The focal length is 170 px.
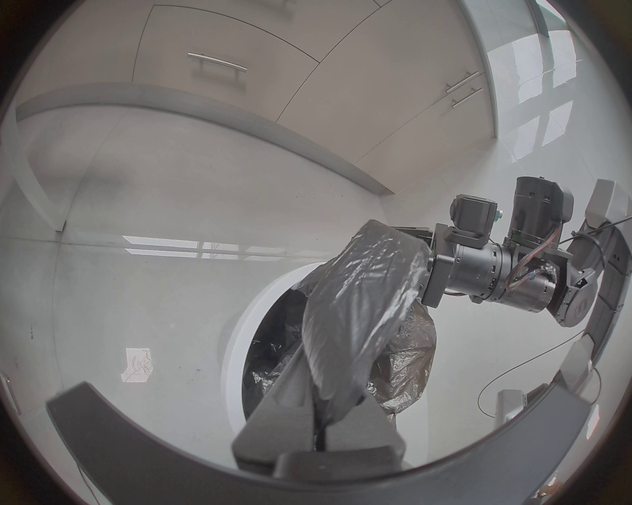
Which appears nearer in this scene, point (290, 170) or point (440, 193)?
point (290, 170)

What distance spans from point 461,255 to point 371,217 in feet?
2.62

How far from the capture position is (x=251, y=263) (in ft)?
1.25

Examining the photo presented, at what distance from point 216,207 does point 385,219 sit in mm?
920

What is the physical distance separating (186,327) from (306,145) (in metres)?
0.69

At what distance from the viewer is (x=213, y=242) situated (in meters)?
0.34

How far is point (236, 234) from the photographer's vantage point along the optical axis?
1.250 feet

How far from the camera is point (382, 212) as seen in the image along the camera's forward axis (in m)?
1.00

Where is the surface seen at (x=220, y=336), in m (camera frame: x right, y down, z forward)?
(-0.184, 0.161, 0.285)

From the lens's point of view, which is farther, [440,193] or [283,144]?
[440,193]

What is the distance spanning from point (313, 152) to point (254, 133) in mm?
244

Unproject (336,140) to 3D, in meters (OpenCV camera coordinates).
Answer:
(0.079, -0.416, 0.557)

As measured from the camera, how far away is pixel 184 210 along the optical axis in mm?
314

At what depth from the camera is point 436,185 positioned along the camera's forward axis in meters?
0.76

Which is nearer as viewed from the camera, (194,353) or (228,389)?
(228,389)

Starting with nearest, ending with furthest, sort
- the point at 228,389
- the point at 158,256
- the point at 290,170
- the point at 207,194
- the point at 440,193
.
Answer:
the point at 228,389, the point at 158,256, the point at 207,194, the point at 290,170, the point at 440,193

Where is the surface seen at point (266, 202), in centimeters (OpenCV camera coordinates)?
(-14.1, -14.8, 46.8)

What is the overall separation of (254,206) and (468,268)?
1.503 ft

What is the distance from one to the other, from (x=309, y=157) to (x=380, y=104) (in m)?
0.35

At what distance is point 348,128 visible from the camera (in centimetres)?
51.0

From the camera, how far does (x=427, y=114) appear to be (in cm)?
44.3

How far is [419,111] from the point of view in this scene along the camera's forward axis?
1.428 feet

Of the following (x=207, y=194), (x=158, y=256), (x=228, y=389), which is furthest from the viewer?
(x=207, y=194)
